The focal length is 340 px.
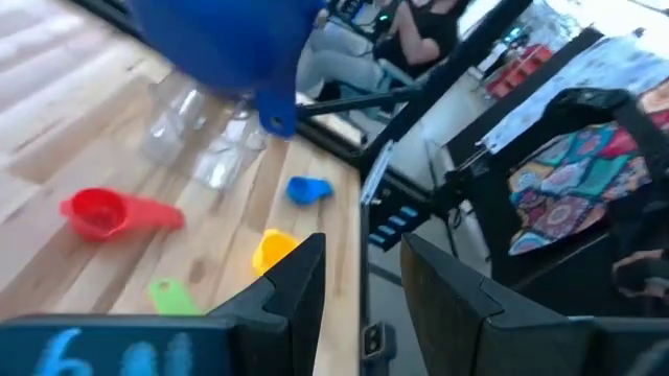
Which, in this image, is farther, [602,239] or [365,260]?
[602,239]

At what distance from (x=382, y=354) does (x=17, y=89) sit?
599 millimetres

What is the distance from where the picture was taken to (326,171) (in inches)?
29.16

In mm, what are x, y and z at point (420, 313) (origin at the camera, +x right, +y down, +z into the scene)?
(22, 32, 87)

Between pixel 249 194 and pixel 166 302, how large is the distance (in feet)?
0.732

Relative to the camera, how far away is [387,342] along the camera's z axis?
0.464 meters

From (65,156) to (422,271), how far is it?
0.501 metres

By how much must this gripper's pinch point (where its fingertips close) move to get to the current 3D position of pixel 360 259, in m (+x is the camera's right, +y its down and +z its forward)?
(0.033, 0.107, 0.514)

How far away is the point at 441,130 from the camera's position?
3884 mm

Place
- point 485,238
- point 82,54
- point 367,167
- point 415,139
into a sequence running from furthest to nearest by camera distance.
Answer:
point 415,139 > point 485,238 > point 367,167 > point 82,54

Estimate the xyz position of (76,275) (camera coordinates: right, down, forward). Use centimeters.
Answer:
(-27.1, 8.8, 34.9)

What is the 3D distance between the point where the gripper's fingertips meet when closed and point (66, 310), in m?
0.362

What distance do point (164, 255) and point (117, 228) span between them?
6.4cm

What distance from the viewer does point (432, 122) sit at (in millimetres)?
4038

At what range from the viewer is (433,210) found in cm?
89.6

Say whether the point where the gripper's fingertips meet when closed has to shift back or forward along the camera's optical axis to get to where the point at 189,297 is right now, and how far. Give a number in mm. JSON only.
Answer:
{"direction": "forward", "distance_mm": 293}

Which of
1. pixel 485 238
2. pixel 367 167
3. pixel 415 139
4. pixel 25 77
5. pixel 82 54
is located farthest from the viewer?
pixel 415 139

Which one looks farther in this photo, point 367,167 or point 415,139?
point 415,139

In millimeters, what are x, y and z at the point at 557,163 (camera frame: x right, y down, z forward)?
(1734, -216, 2635)

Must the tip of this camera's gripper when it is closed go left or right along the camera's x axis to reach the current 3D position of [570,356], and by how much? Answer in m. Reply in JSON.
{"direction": "right", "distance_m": 0.018}

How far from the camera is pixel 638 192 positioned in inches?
75.01

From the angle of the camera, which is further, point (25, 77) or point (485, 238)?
point (485, 238)

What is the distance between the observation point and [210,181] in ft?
1.753

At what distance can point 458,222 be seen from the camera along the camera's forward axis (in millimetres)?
3195

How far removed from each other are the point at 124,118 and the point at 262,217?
259 mm

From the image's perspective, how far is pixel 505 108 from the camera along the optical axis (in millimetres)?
2971

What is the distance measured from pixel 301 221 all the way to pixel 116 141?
0.306 metres
